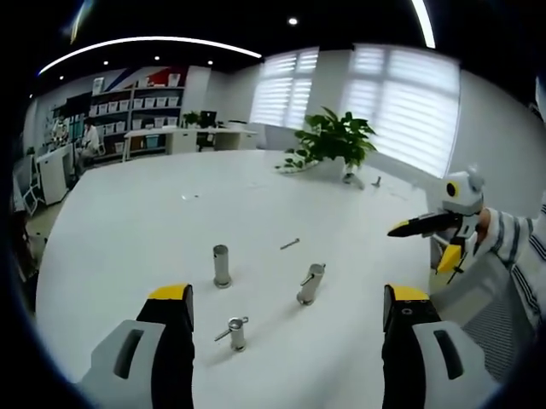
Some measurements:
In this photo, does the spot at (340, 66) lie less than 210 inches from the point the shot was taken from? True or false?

True

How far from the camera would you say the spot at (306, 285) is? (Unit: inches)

About 8.5 inches

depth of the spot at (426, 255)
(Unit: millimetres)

About 395 millimetres

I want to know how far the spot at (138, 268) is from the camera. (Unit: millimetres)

About 205 millimetres

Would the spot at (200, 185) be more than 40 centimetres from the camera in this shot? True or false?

True

